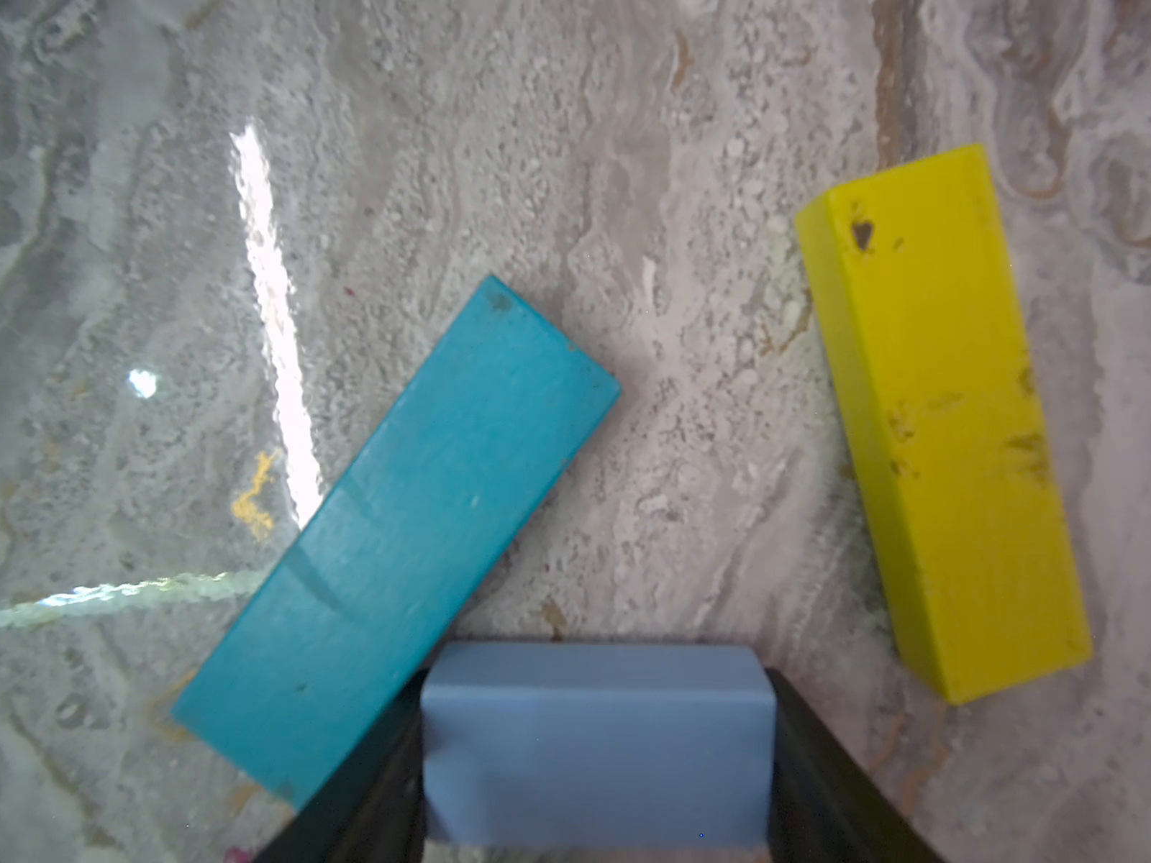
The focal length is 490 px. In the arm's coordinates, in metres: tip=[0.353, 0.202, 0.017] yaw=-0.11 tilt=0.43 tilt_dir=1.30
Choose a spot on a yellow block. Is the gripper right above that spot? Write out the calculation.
Yellow block: at (901, 238)
Going straight down, the gripper lands at: (595, 699)
Error right in the image ≈ 0.050 m
Error up in the image ≈ 0.081 m
Image right, in the arm's axes = (cos(yaw), sin(yaw)) = (cos(-0.11), sin(-0.11)) = (0.994, -0.110)
Image up, in the arm's axes = (-sin(yaw), cos(yaw)) = (0.110, 0.994)
Move = error right × image right + error up × image up = 0.050 × (0.994, -0.110) + 0.081 × (0.110, 0.994) = (0.059, 0.075) m
New position = tip + move = (0.353, 0.202) + (0.059, 0.075) = (0.412, 0.277) m
Distance to move = √(0.059² + 0.075²) = 0.095 m
Lined up (within 0.02 m)? 0.095 ≥ 0.02, so no
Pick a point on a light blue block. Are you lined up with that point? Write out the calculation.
Light blue block: at (508, 397)
Going straight down, the gripper lands at: (595, 699)
Error right in the image ≈ -0.016 m
Error up in the image ≈ 0.056 m
Image right, in the arm's axes = (cos(yaw), sin(yaw)) = (cos(-0.11), sin(-0.11)) = (0.994, -0.110)
Image up, in the arm's axes = (-sin(yaw), cos(yaw)) = (0.110, 0.994)
Move = error right × image right + error up × image up = -0.016 × (0.994, -0.110) + 0.056 × (0.110, 0.994) = (-0.010, 0.057) m
New position = tip + move = (0.353, 0.202) + (-0.010, 0.057) = (0.343, 0.259) m
Distance to move = √((-0.010)² + 0.057²) = 0.058 m
Lined up (within 0.02 m)? 0.058 ≥ 0.02, so no
